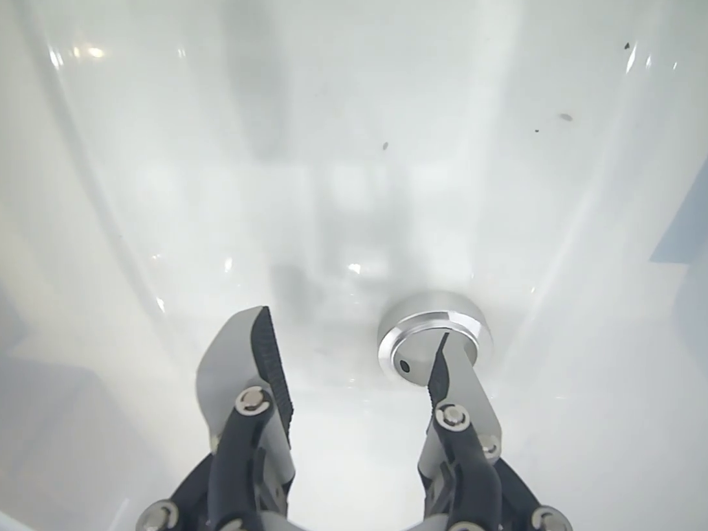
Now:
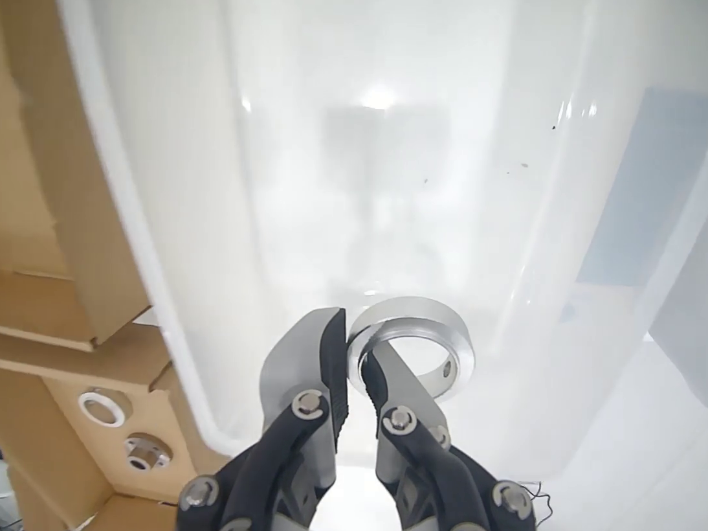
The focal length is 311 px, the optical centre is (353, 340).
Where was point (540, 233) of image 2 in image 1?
[579, 231]
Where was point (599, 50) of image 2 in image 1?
out of view
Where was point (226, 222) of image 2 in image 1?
[83, 220]
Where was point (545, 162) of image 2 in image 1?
[602, 110]
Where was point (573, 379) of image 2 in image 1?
[594, 413]
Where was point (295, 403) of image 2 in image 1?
moved
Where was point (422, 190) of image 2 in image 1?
[388, 160]
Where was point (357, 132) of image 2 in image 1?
[261, 52]
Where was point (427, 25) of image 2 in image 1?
out of view
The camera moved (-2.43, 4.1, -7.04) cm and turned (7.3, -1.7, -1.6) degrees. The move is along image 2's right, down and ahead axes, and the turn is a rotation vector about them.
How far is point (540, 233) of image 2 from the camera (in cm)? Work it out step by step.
Match in image 1: (579, 231)
Lens distortion: too large to triangulate
Depth ≈ 18.4 cm
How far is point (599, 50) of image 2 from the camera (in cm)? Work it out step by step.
Match in image 1: out of view, so can't triangulate
Depth ≈ 13.3 cm
